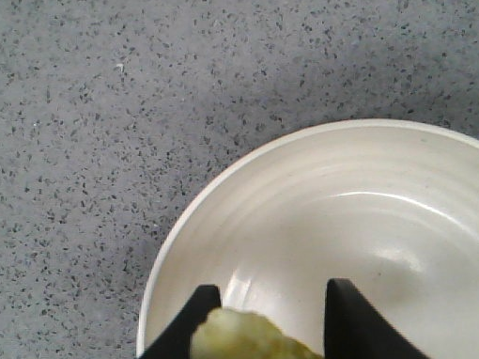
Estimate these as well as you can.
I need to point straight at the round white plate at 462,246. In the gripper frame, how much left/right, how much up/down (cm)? right: 8.8cm / down: 2.7cm
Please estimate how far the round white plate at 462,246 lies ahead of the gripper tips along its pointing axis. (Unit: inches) about 3.4in
